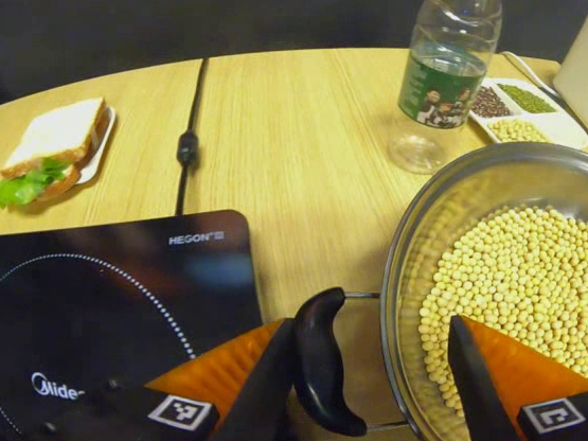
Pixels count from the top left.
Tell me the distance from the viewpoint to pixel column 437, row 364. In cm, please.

Around 17 cm.

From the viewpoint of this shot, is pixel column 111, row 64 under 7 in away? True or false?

false

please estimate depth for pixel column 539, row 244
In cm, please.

About 21 cm.

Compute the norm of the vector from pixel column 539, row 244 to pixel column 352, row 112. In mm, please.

approx 248 mm

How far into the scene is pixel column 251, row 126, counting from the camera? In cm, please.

Estimated at 34 cm.

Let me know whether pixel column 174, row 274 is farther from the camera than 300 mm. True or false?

false

